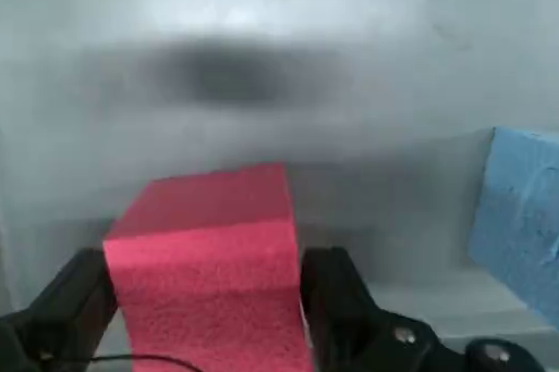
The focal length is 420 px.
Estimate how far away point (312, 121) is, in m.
0.183
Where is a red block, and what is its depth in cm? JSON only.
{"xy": [203, 257], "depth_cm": 12.3}
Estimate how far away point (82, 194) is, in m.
0.190
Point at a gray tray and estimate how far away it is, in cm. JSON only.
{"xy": [125, 23], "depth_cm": 17.7}
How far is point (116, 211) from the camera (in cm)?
19.1
